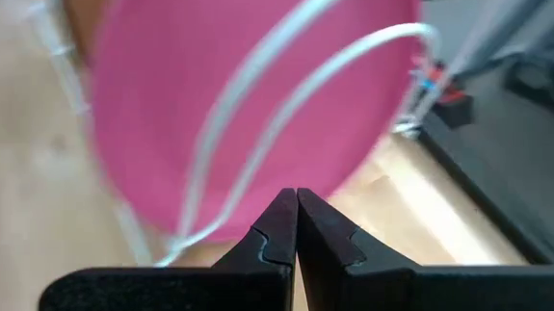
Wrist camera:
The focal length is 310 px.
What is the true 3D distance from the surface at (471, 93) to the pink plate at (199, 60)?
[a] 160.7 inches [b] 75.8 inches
[b]
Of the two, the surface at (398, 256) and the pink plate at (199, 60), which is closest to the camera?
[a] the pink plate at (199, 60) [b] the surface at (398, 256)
[b]
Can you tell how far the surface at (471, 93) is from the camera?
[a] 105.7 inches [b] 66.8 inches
[b]
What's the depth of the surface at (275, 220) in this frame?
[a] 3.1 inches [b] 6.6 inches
[a]
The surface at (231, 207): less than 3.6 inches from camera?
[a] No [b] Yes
[a]
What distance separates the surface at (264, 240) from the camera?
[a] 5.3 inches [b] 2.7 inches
[b]
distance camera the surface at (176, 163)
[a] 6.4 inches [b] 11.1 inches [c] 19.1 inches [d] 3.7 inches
[a]
